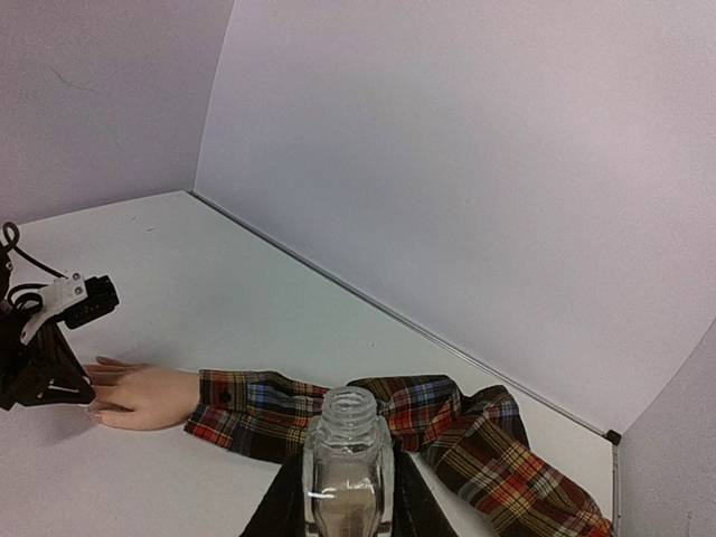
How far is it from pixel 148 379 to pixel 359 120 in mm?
564

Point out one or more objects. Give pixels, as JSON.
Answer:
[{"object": "clear bottle", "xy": [349, 448]}]

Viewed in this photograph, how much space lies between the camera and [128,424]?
336 millimetres

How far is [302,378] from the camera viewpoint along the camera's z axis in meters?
0.502

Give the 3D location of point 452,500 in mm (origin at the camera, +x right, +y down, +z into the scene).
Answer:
(119, 270, 384)

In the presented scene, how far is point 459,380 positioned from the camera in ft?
1.932

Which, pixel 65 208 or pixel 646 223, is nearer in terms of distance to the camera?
pixel 646 223

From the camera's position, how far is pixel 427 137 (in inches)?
24.86

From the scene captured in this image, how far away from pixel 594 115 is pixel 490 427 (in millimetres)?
475

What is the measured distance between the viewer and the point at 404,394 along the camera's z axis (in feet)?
1.481

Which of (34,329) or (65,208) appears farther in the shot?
(65,208)

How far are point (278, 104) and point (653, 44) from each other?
729 millimetres

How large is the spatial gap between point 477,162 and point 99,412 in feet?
2.094

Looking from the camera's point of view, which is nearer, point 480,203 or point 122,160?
point 480,203

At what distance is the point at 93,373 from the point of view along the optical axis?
14.30 inches

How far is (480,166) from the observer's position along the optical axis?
59.8 cm

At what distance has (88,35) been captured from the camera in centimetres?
52.5

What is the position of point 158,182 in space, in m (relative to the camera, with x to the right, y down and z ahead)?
(-0.482, -0.216, 0.870)
